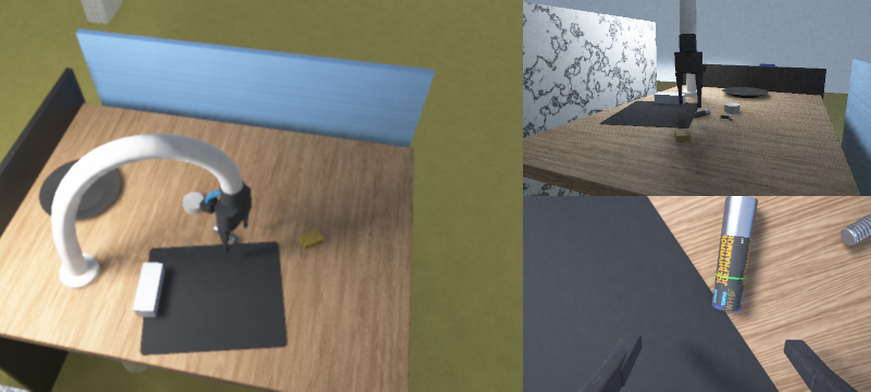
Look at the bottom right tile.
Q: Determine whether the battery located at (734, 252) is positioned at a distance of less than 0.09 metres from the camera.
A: no
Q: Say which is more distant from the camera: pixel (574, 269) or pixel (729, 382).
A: pixel (729, 382)
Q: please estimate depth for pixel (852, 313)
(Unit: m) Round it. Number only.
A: 0.15
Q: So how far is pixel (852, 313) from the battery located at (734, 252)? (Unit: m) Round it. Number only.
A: 0.10
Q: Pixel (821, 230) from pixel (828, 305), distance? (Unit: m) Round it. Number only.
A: 0.05
